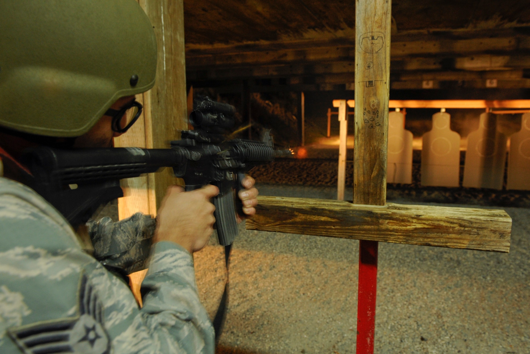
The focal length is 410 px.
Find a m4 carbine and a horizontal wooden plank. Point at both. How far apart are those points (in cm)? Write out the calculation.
M4 carbine: pixel (185, 158), depth ≈ 94.5 cm
Horizontal wooden plank: pixel (386, 221), depth ≈ 105.8 cm
Offset across the image ≈ 52.7 cm
Depth offset = 105.8 - 94.5 = 11.3 cm
Straight-line distance = √(offset across the image² + depth offset²) = √(52.7² + 11.3²) = 53.9 cm
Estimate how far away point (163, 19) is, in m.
1.160
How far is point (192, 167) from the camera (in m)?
0.965
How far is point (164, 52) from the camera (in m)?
1.162
